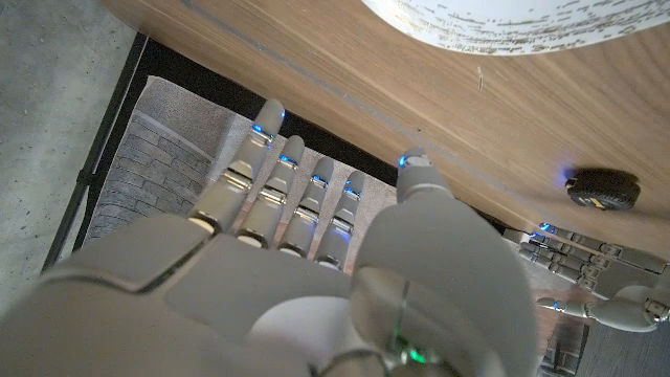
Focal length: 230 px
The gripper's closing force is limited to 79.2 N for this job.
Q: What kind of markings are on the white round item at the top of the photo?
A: Small brownish specks and dashes
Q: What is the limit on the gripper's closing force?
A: 79.2 N
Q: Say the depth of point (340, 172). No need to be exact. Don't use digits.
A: Six hundred forty-four millimetres
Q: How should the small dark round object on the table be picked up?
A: Pinch it gently by its sides
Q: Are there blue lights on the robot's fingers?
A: Yes, small blue lights are glowing on the fingers.
